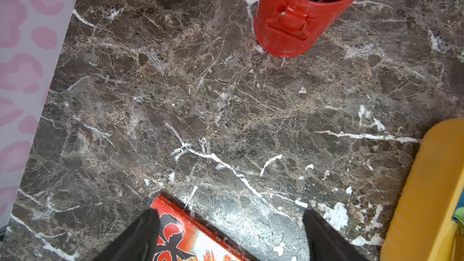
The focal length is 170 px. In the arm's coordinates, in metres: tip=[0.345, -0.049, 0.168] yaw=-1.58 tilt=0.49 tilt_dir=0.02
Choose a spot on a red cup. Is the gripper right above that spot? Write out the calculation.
Red cup: at (292, 21)
Where the gripper would land: (232, 161)
Offset right in the image ≈ 0.054 m
Offset up in the image ≈ 0.134 m
Image right, in the arm's axes = (cos(yaw), sin(yaw)) = (cos(-1.58), sin(-1.58)) = (-0.009, -1.000)
Image up, in the arm's axes = (-sin(yaw), cos(yaw)) = (1.000, -0.009)
Move = offset right × image right + offset up × image up = 0.054 × (-0.009, -1.000) + 0.134 × (1.000, -0.009) = (0.134, -0.055) m
Goal = tip + move = (0.345, -0.049) + (0.134, -0.055) = (0.479, -0.104) m
Length of the move = √(0.134² + (-0.055)²) = 0.145 m
Lined up (within 0.02 m)? 0.145 ≥ 0.02, so no
